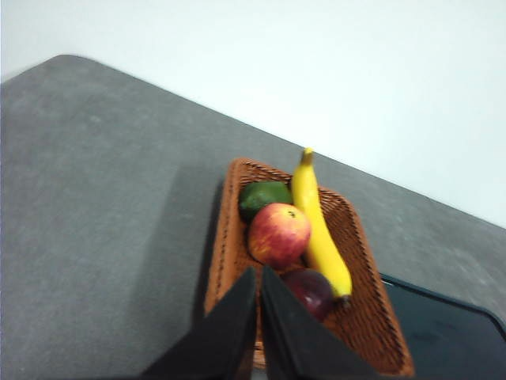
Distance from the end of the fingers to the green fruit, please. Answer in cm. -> 31.8 cm.
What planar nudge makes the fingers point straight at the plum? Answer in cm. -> Right by 4.6 cm and down by 13.3 cm.
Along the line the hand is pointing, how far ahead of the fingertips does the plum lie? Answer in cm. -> 17.2 cm.
